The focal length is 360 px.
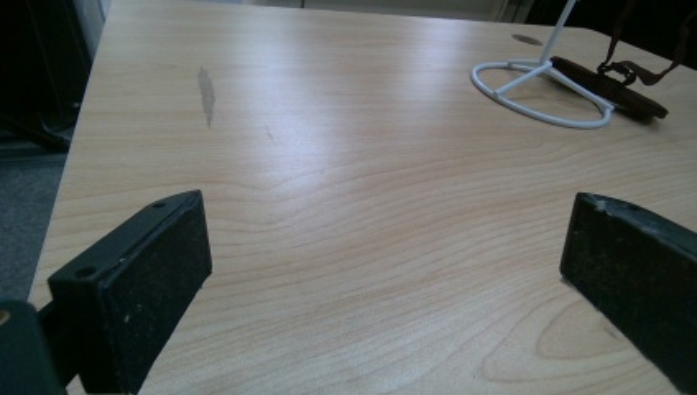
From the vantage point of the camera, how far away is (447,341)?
141 millimetres

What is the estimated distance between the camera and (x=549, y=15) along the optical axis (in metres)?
1.49

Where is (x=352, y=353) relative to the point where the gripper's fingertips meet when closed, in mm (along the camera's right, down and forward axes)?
(-8, 56, 21)

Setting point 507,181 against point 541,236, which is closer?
point 541,236

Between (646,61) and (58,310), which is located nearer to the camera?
(58,310)

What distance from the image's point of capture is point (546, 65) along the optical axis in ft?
1.15

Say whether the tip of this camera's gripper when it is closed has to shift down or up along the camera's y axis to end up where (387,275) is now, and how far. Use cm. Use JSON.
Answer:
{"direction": "down", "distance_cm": 3.3}

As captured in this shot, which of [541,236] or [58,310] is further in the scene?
[541,236]

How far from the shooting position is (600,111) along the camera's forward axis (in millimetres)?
352

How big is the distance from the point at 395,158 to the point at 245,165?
9.4 centimetres

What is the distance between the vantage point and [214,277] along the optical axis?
14.8cm

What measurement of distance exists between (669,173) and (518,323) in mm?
227

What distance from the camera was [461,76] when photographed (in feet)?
1.20

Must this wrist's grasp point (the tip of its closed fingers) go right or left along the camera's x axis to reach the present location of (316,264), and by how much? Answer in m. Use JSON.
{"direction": "left", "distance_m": 0.024}

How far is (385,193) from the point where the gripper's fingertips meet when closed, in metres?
0.09

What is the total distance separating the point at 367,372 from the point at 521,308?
7.8cm

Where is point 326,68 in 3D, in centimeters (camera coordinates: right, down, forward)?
(-2.1, -11.8, 32.6)

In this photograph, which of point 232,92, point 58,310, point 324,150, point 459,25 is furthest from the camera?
point 459,25

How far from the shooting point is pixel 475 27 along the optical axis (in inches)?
20.87

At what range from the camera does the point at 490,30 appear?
526mm

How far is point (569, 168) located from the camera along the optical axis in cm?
25.7

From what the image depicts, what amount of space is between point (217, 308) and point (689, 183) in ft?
1.11

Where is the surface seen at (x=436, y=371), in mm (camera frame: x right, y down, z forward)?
(32, 64, 132)

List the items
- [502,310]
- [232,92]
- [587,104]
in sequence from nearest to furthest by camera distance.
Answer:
1. [502,310]
2. [232,92]
3. [587,104]

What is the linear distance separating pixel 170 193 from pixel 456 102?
9.55 inches

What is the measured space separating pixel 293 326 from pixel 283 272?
26 millimetres

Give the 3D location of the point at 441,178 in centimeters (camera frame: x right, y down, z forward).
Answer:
(5.8, -1.2, 22.4)
